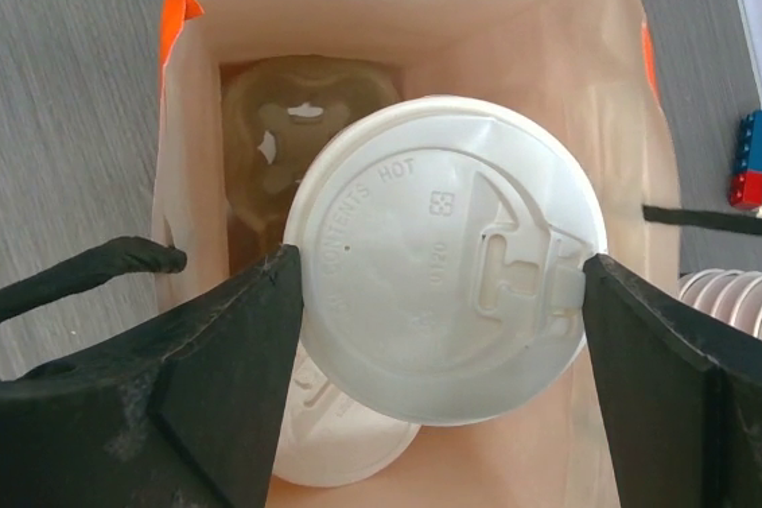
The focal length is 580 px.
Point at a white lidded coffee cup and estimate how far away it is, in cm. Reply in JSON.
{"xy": [443, 244], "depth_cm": 14.7}
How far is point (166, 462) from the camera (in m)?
0.076
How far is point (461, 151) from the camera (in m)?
0.148
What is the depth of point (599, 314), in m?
0.130
